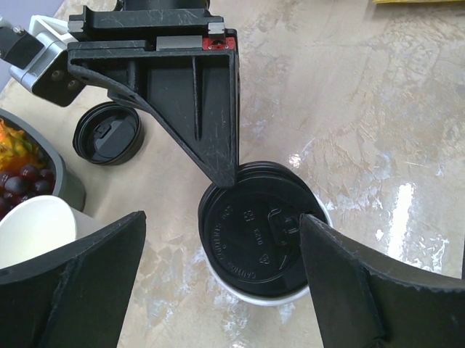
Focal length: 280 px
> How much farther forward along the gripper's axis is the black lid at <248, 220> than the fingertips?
around 2.3 cm
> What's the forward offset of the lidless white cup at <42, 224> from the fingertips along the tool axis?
around 6.4 cm
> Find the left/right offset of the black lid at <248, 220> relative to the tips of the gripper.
1.6 cm right
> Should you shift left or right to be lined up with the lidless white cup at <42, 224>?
left
